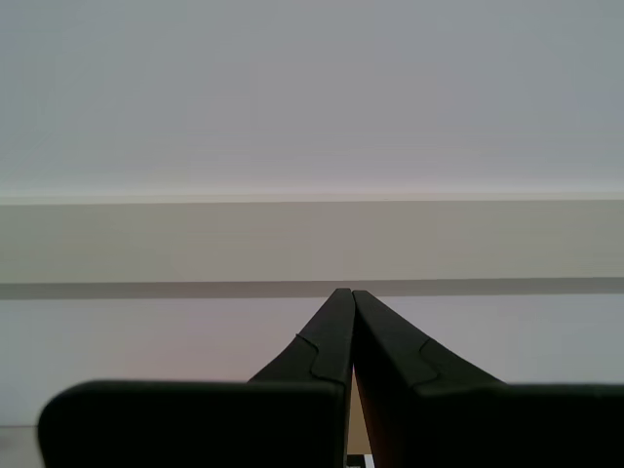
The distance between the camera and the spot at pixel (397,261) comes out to 49.2 cm.
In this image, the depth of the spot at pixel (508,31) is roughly 42.0 cm.
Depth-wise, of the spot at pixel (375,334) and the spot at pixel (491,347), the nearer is the spot at pixel (375,334).
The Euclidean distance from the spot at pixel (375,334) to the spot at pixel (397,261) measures 42.7 cm.
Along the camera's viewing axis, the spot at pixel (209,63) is 43.4 cm out.
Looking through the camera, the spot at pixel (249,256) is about 49.2 cm away.
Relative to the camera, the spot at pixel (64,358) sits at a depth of 57.9 cm.
